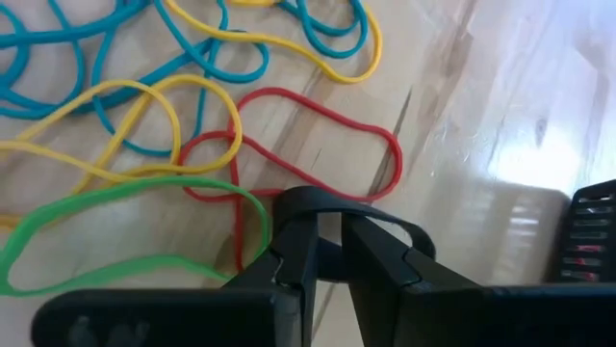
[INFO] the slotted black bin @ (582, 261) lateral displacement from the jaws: Right: 12.0 cm.
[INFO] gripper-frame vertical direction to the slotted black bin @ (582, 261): Down.
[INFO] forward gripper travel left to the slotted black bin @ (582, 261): 2.7 cm.
